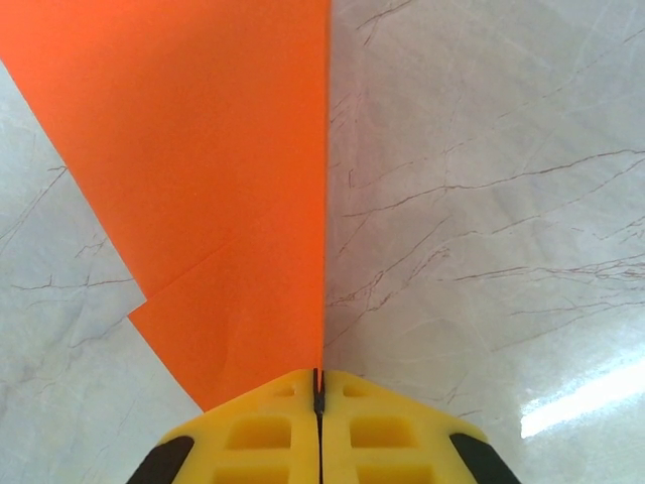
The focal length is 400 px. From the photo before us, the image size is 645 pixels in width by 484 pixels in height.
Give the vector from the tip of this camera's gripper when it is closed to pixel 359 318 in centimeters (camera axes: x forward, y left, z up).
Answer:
(1.5, -1.1, 1.5)

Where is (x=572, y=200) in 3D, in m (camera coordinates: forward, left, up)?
(0.096, -0.063, 0.011)

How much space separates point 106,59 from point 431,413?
0.13 meters

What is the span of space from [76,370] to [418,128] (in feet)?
0.43

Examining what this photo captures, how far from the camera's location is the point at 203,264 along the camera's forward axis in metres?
0.11

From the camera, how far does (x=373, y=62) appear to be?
4.26 inches

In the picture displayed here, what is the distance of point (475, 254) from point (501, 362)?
28 millimetres

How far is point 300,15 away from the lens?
10.9 cm

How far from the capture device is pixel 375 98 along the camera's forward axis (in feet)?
0.35

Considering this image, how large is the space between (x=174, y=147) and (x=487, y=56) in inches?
3.43

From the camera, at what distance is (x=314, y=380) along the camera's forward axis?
83 millimetres

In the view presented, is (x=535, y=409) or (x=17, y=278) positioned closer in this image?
(x=535, y=409)

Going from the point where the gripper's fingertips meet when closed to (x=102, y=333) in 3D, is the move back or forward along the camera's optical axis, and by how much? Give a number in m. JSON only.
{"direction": "forward", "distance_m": 0.034}

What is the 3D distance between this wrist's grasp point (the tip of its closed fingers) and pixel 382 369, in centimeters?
2.2

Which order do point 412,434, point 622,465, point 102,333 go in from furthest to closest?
point 102,333 > point 622,465 > point 412,434

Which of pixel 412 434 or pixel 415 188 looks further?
pixel 415 188

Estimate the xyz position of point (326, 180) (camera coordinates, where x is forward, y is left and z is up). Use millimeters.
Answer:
(108, -3, 17)

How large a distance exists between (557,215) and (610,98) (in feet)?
0.10

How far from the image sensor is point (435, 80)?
0.10m

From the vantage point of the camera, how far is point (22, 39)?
125 millimetres

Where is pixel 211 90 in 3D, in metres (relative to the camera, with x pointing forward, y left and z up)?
(0.107, 0.029, 0.041)

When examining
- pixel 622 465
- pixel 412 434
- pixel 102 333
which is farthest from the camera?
pixel 102 333

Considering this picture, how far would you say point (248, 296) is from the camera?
0.352 ft

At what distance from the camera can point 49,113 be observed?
0.13 m

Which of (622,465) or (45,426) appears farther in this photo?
(45,426)

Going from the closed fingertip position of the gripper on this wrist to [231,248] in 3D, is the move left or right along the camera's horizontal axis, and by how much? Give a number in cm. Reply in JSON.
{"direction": "left", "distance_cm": 2.4}
